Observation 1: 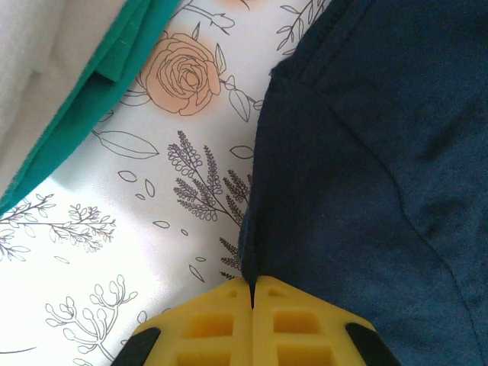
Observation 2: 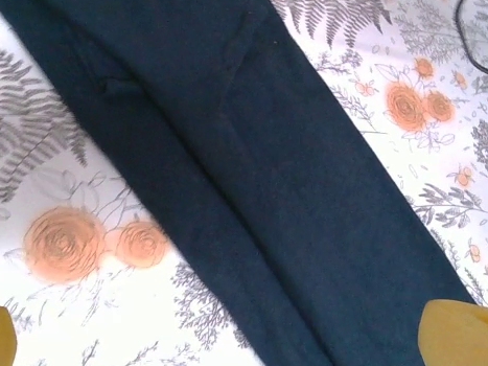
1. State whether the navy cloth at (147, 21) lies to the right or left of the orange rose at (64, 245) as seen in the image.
right
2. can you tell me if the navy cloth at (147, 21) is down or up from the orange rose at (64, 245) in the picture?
up
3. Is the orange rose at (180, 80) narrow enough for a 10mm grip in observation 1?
no
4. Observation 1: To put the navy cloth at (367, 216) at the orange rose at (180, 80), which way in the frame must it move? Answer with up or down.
up
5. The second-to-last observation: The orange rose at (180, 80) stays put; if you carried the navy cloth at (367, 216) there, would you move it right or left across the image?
left
